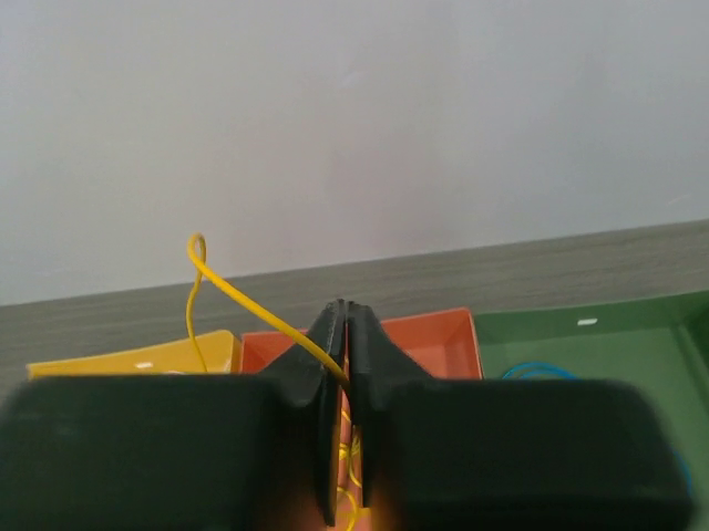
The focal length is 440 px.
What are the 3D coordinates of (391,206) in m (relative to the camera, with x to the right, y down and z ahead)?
(0.031, -0.051, 0.375)

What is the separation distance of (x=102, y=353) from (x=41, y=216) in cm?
15.0

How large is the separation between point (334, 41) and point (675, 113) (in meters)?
0.243

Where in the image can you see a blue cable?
[543, 371]

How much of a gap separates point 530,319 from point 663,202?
0.179 m

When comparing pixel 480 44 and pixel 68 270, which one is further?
pixel 68 270

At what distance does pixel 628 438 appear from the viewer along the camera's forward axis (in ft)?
0.103

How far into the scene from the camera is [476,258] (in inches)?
16.88

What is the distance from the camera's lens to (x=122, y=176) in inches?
13.03

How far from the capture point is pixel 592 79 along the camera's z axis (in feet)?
0.903

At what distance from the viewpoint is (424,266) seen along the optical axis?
17.07 inches

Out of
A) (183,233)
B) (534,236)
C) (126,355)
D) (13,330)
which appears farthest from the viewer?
(13,330)

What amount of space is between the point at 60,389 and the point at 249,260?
1.355 ft

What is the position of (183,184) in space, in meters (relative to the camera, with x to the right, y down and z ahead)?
(-0.136, -0.064, 0.341)

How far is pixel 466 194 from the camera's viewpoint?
1.199 feet

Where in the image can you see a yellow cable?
(238,290)

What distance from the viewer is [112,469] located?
3.0 centimetres

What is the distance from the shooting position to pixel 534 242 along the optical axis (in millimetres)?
427

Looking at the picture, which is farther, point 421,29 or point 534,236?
point 534,236
